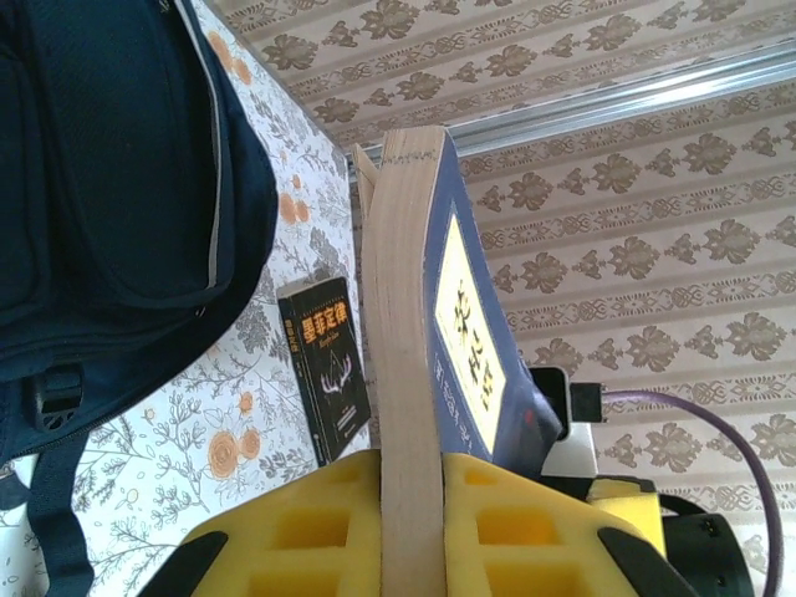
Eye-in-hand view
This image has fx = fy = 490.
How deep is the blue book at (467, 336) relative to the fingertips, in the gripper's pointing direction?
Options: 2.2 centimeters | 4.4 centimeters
4.4 centimeters

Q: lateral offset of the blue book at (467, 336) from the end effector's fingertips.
Right 1.5 centimeters

